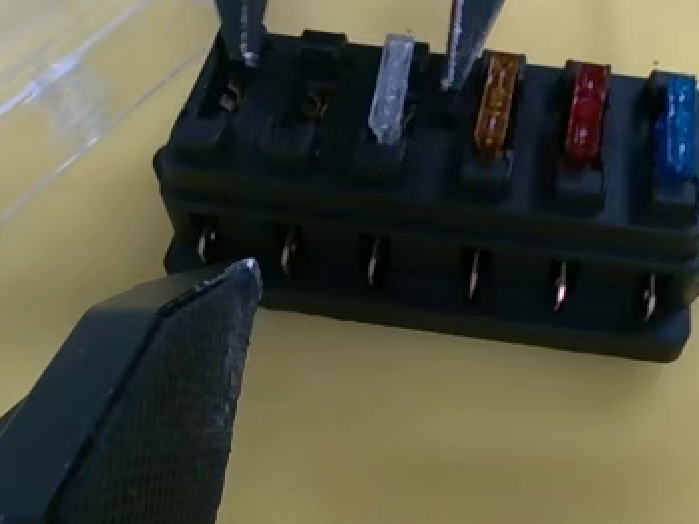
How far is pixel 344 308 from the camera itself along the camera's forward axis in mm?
145

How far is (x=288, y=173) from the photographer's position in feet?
0.44

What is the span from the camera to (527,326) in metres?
0.14

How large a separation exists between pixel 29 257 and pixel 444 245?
79mm

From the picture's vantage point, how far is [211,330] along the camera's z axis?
0.09 meters

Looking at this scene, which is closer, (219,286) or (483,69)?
(219,286)

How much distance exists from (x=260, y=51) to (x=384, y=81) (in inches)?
0.93

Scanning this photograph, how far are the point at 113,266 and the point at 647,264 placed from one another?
0.10 meters

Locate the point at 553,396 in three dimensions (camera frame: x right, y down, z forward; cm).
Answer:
(3.6, 2.3, 13.6)

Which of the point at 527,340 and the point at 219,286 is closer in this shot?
the point at 219,286

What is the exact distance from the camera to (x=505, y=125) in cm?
13.0

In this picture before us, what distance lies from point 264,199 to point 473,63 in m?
0.04

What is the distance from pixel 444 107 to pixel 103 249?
0.07 m

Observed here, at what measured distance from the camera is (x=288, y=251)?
14.4cm

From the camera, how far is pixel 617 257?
5.07 inches

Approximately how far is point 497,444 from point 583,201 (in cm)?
4.3

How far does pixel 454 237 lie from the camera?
0.436 ft

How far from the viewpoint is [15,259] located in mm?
156

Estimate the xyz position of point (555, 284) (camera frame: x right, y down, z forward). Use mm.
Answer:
(37, 4, 137)

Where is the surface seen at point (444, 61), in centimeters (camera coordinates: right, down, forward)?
(1.6, -3.4, 13.0)
